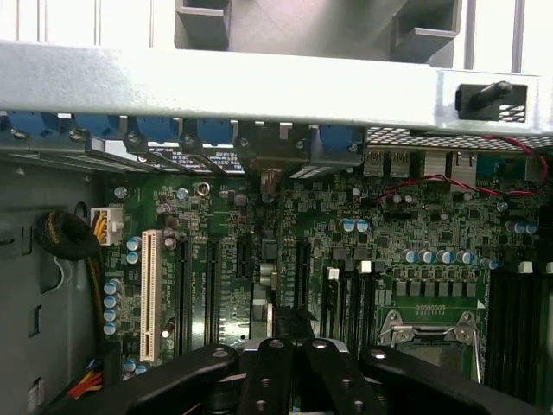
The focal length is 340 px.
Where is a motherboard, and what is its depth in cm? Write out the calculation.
Pixel: (394, 270)
Edges: (105, 273), (540, 279)
Size in pixels = √((540 - 105)² + (279 - 273)²) = 435 px
Real size ≈ 31.0 cm
Distance from the camera = focal length · real size / size in pixels = 340 · 31.0 / 435 = 24.2 cm
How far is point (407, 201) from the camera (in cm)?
23.0
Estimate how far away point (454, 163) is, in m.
0.213
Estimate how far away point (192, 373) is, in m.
0.090
